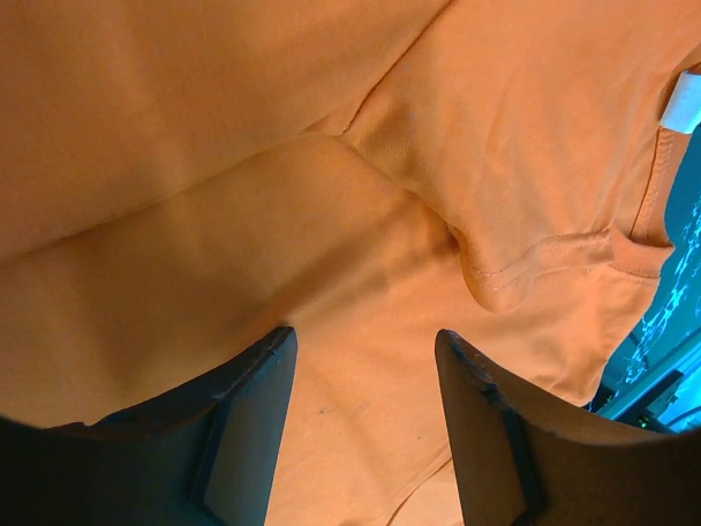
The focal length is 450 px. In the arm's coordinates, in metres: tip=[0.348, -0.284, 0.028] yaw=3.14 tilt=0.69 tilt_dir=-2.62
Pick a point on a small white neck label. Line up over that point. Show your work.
Small white neck label: at (696, 91)
Going straight down, the gripper lands at: (336, 316)
Error right in the picture ≈ 0.187 m
Error up in the picture ≈ 0.064 m
Picture right, in the arm's axes = (cos(yaw), sin(yaw)) = (cos(3.14), sin(3.14)) = (-1.000, 0.002)
Picture up, in the arm's axes = (-sin(yaw), cos(yaw)) = (-0.002, -1.000)
Move = error right · picture right + error up · picture up = 0.187 · (-1.000, 0.002) + 0.064 · (-0.002, -1.000) = (-0.187, -0.064) m
Goal = tip + move = (0.348, -0.284) + (-0.187, -0.064) = (0.161, -0.348) m
Length of the move = √((-0.187)² + (-0.064)²) = 0.198 m
Lined up to begin with (within 0.02 m)? 0.198 ≥ 0.02, so no
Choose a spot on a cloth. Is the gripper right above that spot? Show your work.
Cloth: at (371, 175)
Going straight down, the gripper lands at: (336, 316)
Error right in the picture ≈ 0.014 m
Error up in the picture ≈ 0.049 m
Picture right, in the arm's axes = (cos(yaw), sin(yaw)) = (cos(3.14), sin(3.14)) = (-1.000, 0.002)
Picture up, in the arm's axes = (-sin(yaw), cos(yaw)) = (-0.002, -1.000)
Move = error right · picture right + error up · picture up = 0.014 · (-1.000, 0.002) + 0.049 · (-0.002, -1.000) = (-0.014, -0.049) m
Goal = tip + move = (0.348, -0.284) + (-0.014, -0.049) = (0.334, -0.333) m
Length of the move = √((-0.014)² + (-0.049)²) = 0.051 m
Lined up (within 0.02 m)? 0.051 ≥ 0.02, so no
